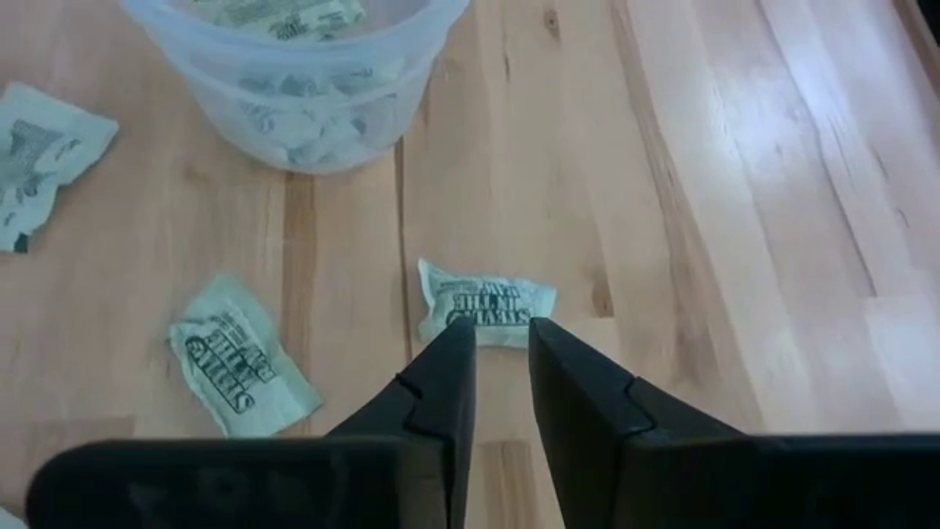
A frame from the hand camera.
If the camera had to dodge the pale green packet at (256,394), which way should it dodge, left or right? right
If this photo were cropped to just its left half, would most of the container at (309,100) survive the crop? yes
